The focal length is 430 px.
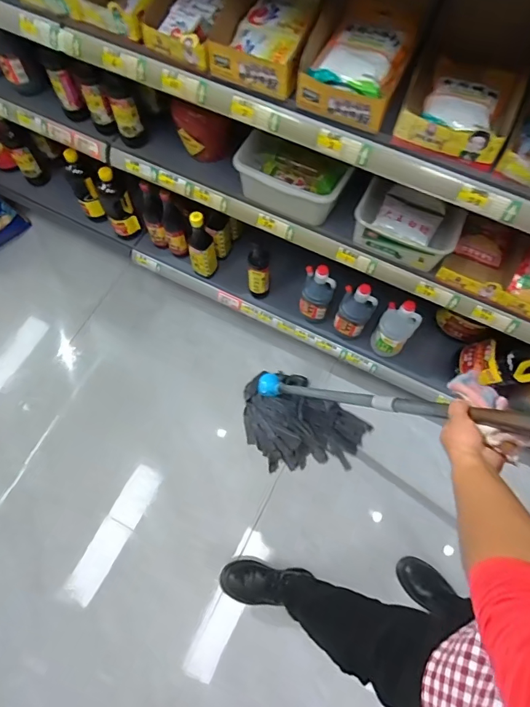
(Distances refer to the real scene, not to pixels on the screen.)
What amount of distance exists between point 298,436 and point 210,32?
3.142ft

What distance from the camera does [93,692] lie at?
1.02m

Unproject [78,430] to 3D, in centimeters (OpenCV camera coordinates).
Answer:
(-55.6, 23.0, 127.2)

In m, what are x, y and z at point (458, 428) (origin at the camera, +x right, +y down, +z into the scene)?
(0.254, 0.099, 0.559)

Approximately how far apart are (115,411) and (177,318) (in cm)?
34.0

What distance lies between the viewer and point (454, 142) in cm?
64.0

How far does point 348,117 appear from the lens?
0.69 metres

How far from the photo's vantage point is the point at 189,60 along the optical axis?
740mm

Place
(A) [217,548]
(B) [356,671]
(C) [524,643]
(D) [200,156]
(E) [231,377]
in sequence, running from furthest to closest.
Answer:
1. (E) [231,377]
2. (A) [217,548]
3. (D) [200,156]
4. (B) [356,671]
5. (C) [524,643]

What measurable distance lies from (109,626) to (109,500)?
30.7 centimetres

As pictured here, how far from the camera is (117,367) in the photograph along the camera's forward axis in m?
1.30

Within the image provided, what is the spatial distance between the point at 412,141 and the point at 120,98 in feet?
2.17

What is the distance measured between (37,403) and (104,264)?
1.786ft

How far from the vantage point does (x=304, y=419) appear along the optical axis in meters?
1.26

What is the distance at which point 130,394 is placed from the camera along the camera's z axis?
4.260 ft

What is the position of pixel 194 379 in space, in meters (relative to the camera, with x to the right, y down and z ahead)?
(-0.219, 0.081, 1.328)

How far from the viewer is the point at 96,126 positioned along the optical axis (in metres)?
1.05

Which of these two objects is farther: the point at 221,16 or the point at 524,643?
the point at 221,16

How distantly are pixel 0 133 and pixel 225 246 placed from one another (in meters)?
0.78

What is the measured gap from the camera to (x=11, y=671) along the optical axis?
1.04 m

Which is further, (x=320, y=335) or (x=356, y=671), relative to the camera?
(x=320, y=335)

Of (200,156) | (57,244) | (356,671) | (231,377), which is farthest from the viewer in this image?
(57,244)

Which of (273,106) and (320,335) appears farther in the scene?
(320,335)
